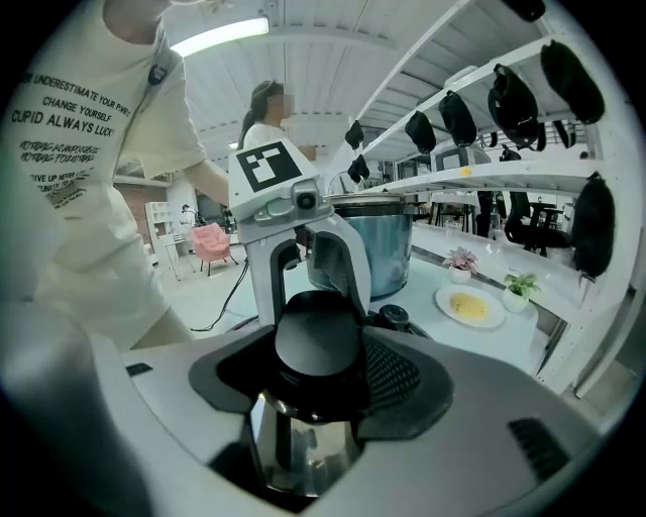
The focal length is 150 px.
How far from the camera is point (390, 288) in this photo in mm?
288

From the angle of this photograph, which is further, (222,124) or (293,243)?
(222,124)

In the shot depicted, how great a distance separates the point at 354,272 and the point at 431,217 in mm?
2440

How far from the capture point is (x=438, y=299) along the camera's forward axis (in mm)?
275

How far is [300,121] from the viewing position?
262.7 centimetres

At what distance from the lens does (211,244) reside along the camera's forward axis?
8.296 ft

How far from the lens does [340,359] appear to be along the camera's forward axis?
72 millimetres

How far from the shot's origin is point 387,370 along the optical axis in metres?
0.060

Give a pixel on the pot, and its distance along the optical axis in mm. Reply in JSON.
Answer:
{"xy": [383, 241], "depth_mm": 254}

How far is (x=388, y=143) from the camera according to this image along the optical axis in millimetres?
1132

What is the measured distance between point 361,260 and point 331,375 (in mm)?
103

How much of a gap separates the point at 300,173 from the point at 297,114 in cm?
371.0

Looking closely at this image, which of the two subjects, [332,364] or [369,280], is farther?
[369,280]

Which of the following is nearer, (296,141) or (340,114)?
(340,114)

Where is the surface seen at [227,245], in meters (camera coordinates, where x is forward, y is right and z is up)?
(2.618, -1.737, 0.149)

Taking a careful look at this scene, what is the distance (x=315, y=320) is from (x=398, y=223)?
0.233 meters

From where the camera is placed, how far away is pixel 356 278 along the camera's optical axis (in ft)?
0.446

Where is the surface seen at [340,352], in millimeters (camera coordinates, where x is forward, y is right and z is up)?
(76, 11, -55)
